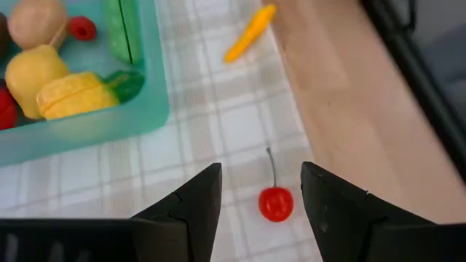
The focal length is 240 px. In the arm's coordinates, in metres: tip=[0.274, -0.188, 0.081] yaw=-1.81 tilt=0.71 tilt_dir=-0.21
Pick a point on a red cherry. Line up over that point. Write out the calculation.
Red cherry: pixel (275, 197)
Spot straight below the gripper: (251, 194)
Error right in the image ≈ 0.016 m
Error up in the image ≈ -0.004 m
Image right, in the arm's axes = (cos(yaw), sin(yaw)) = (cos(-1.81), sin(-1.81)) = (-0.237, -0.972)
Image up, in the arm's axes = (-sin(yaw), cos(yaw)) = (0.972, -0.237)
Move = error right · image right + error up · image up = 0.016 · (-0.237, -0.972) + (-0.004) · (0.972, -0.237) = (-0.008, -0.015) m
Target = tip + move = (0.274, -0.188) + (-0.008, -0.015) = (0.266, -0.203) m
Length of the move = √((-0.008)² + (-0.015)²) = 0.017 m
Lined up before the move (within 0.02 m)? 0.017 < 0.02, so yes
